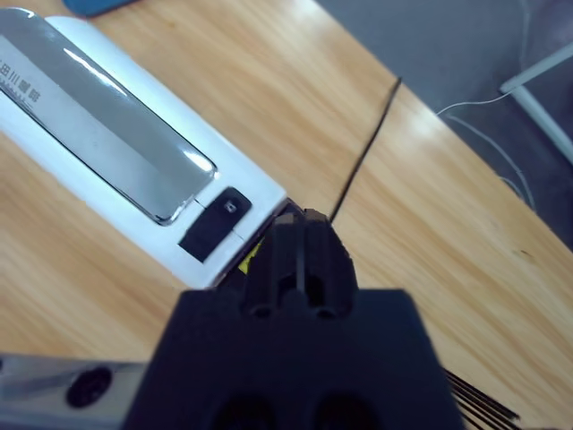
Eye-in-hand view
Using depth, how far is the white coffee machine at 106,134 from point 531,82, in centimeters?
206.4 cm
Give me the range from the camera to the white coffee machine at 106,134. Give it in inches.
6.2 in
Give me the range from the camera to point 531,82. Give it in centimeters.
143.6 cm
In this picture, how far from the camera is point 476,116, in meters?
1.352 m
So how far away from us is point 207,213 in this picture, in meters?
0.162 m
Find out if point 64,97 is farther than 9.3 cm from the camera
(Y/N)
Y
